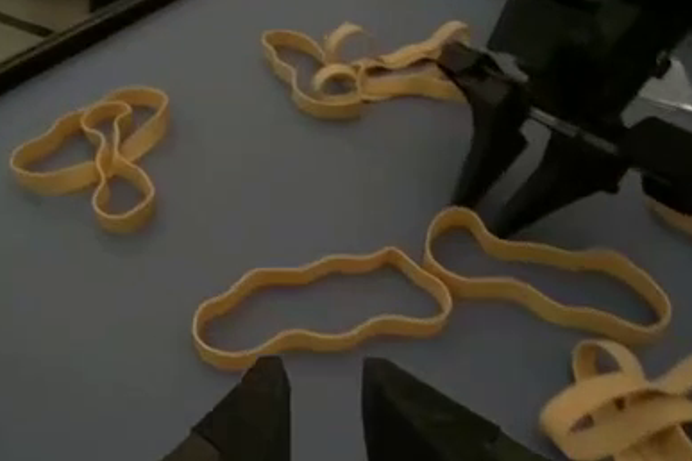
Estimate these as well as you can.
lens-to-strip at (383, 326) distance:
338 mm
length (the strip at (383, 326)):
155 mm
